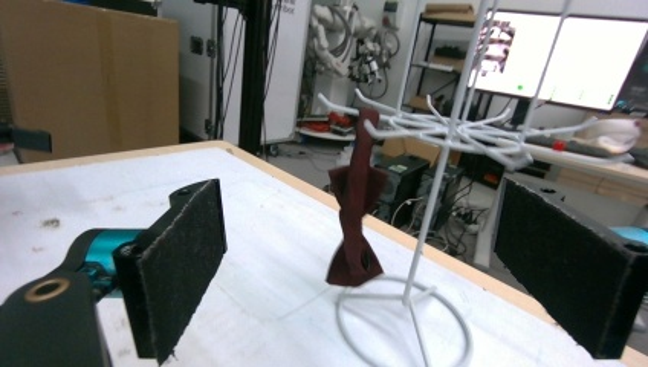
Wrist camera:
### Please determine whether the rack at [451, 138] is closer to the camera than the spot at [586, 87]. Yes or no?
Yes.

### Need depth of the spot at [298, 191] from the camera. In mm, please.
It's 592 mm away.

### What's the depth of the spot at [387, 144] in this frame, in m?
Maybe 2.873 m.

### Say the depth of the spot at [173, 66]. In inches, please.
The camera is 76.6 in from the spot at [173, 66].

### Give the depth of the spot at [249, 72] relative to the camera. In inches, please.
It's 57.0 in away.

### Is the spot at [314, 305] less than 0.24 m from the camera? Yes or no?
No.

